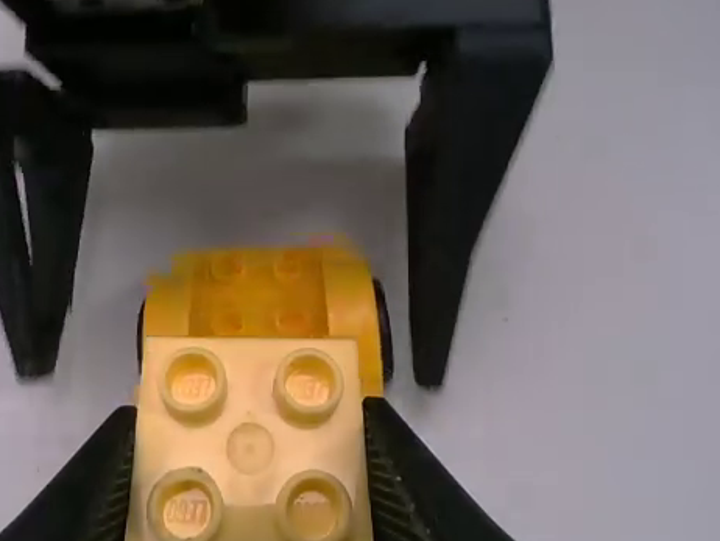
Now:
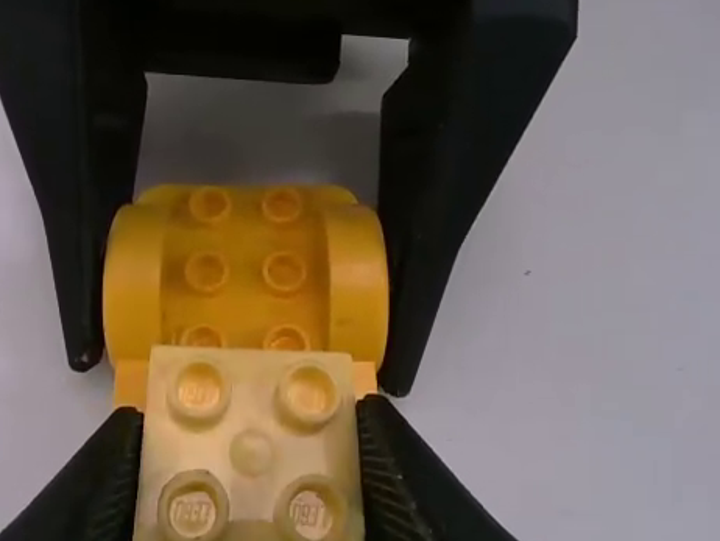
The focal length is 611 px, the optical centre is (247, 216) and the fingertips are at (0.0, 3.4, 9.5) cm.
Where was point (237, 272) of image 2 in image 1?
[253, 321]
